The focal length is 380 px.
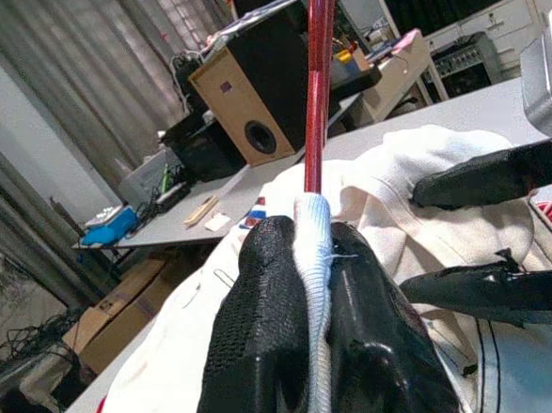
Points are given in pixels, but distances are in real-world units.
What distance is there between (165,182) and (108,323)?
0.576m

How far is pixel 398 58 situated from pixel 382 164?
127.8 centimetres

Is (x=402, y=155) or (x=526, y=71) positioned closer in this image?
(x=526, y=71)

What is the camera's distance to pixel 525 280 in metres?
0.145

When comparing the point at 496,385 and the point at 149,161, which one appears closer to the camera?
the point at 496,385

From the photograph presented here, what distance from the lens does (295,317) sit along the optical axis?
0.062 m

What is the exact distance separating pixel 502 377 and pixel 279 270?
0.156 metres

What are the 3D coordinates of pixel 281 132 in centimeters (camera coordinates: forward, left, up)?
(104.6, -1.5, 20.3)

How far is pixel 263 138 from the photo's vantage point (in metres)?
1.117

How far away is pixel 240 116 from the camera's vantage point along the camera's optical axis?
3.642 feet

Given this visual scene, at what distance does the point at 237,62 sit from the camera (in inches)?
38.19

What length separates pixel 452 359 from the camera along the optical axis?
0.621 ft

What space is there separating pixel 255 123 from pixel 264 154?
102mm

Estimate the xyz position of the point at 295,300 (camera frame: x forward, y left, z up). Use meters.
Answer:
(0.065, -0.003, -0.016)

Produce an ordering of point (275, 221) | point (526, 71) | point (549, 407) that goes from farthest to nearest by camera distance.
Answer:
point (549, 407) → point (526, 71) → point (275, 221)

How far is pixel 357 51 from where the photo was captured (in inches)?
53.88

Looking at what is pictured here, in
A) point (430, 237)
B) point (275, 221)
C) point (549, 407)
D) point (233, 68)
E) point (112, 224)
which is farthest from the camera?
point (112, 224)

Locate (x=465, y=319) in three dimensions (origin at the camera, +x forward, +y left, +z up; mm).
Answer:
(194, -97, -58)

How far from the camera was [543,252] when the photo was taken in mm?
218

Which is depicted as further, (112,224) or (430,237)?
(112,224)

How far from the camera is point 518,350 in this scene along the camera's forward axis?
0.175 m

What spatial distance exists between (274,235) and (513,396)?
0.507 feet

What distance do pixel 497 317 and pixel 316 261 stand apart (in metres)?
0.125
